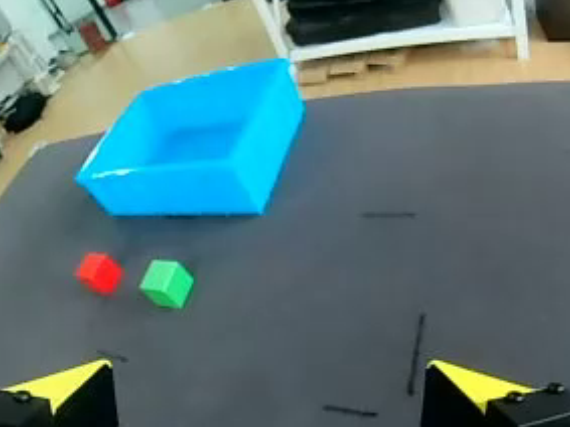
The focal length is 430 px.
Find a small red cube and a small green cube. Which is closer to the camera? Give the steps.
Small red cube: at (97, 274), depth ~ 40.1 cm
Small green cube: at (166, 285), depth ~ 35.0 cm
Depths: 35.0 < 40.1
Closer to the camera: small green cube
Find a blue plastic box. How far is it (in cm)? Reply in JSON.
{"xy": [196, 146], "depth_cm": 52.8}
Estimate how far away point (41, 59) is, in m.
3.89
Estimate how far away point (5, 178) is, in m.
2.85
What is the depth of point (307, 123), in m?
0.47
